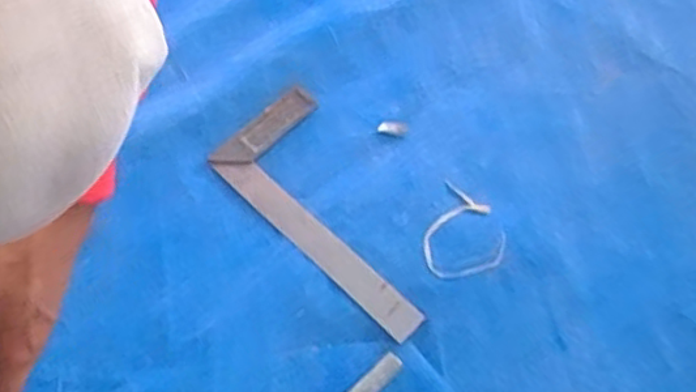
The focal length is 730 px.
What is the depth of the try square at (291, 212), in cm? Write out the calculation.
Edges: (236, 131), (424, 320)
Real size ≈ 20.2 cm
Apparent size = sqrt((424 - 236)^2 + (320 - 131)^2) = 267 px
Depth = focal length * real size / apparent size = 730 * 20.2 / 267 = 55.2 cm
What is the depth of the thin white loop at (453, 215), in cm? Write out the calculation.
Edges: (450, 182), (450, 281)
Real size ≈ 7.2 cm
Apparent size = 281 - 182 = 99 px
Depth = focal length * real size / apparent size = 730 * 7.2 / 99 = 53.1 cm
